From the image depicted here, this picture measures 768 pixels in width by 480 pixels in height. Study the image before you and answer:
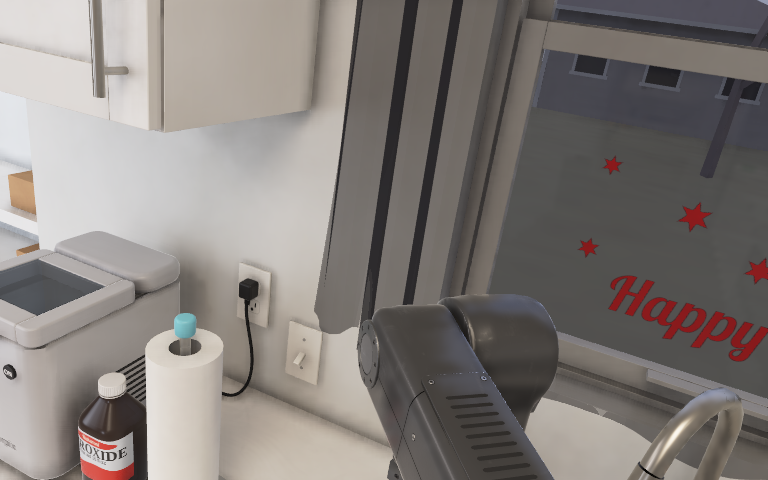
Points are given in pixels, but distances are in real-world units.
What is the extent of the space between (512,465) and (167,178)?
0.936 meters

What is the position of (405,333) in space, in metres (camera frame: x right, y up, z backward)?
(0.014, -0.060, -0.362)

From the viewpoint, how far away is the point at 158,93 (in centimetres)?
60.2

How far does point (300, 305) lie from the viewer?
39.87 inches

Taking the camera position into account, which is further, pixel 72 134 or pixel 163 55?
pixel 72 134

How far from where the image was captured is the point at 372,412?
3.328 feet

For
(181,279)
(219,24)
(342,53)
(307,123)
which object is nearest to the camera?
(219,24)

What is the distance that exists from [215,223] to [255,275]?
12.3cm

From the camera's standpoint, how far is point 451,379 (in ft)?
1.081

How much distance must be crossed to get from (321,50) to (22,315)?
56.1 centimetres

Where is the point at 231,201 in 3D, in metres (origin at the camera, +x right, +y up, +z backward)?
(-0.272, 0.069, -1.010)

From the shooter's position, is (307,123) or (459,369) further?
(307,123)

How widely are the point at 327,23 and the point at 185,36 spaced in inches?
11.05

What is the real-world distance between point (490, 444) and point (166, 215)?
938mm

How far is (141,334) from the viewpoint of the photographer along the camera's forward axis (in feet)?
3.036

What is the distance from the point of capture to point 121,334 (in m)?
0.884

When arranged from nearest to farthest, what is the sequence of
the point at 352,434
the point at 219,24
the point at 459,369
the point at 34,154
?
the point at 459,369 → the point at 219,24 → the point at 352,434 → the point at 34,154

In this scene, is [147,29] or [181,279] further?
[181,279]

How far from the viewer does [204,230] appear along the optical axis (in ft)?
3.467

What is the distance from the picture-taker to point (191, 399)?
0.702 meters

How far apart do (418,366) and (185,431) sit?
0.497 meters

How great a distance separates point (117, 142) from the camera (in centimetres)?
108.5

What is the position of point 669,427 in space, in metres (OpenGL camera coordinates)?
(0.290, -0.190, -0.576)
